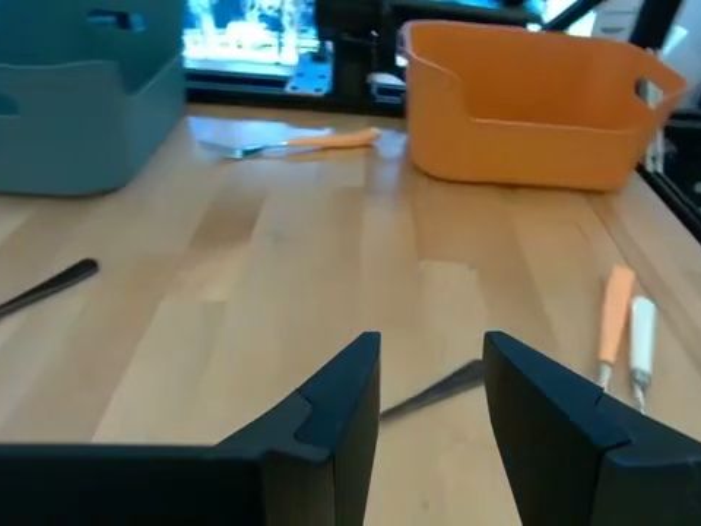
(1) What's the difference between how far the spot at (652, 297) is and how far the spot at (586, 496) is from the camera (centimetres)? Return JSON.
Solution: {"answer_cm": 30.5}
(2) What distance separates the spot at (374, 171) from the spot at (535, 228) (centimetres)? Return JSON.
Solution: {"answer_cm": 17.5}
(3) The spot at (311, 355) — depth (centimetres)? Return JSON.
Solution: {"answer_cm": 30.8}
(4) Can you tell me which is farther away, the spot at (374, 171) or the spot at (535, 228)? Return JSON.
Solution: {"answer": "spot at (374, 171)"}
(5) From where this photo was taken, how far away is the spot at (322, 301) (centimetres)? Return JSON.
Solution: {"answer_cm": 34.8}
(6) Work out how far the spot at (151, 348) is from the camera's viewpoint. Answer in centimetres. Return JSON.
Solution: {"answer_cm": 30.9}
